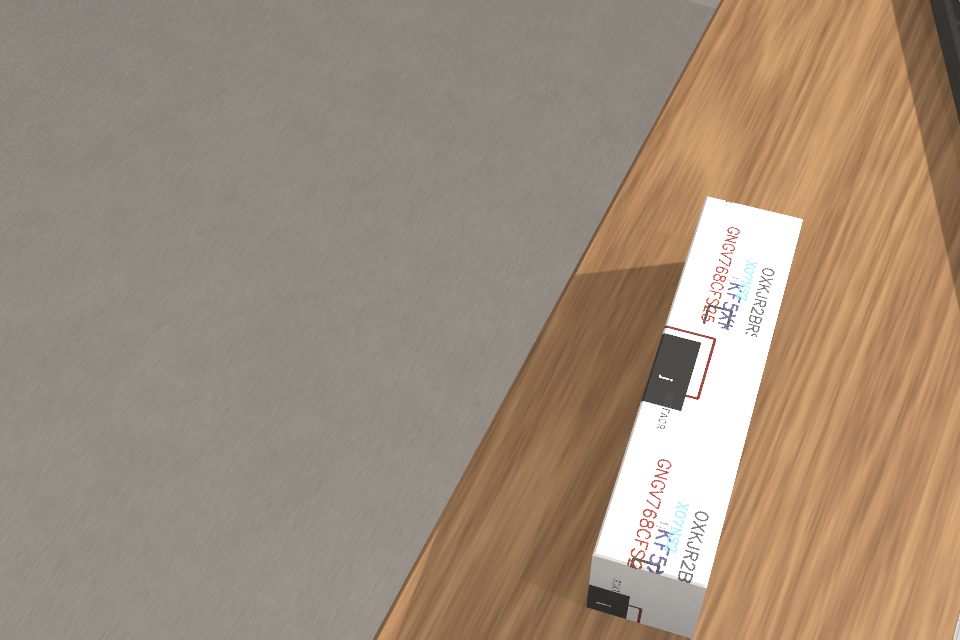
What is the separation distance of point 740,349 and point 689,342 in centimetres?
1.9

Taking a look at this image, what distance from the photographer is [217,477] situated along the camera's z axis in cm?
164.3

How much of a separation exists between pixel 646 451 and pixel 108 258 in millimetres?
1414

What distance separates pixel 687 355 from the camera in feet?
1.812

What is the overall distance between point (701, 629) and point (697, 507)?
0.168ft

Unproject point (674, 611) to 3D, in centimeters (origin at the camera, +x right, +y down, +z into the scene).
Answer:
(6.9, 10.4, 51.7)

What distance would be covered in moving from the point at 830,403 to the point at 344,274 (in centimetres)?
126.6

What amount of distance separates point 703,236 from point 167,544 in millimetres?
1131

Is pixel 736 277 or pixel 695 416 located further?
pixel 736 277

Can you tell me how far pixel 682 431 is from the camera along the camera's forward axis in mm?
532

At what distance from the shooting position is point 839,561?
549 mm

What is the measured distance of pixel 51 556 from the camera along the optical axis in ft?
5.202

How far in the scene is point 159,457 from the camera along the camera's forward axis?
5.442 ft

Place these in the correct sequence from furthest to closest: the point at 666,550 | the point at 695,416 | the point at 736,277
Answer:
the point at 736,277 > the point at 695,416 > the point at 666,550

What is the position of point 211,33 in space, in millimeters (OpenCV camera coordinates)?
(-384, -410, 2075)

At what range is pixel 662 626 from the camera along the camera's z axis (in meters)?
0.530

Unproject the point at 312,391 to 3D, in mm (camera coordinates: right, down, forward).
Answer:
(-198, 84, 1711)

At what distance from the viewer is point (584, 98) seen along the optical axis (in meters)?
1.992

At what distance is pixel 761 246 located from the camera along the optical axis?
22.97 inches

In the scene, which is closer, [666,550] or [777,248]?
[666,550]

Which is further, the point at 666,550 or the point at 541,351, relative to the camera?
the point at 541,351

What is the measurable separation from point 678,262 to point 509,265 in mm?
1187

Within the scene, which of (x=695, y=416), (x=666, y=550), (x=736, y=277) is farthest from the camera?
(x=736, y=277)
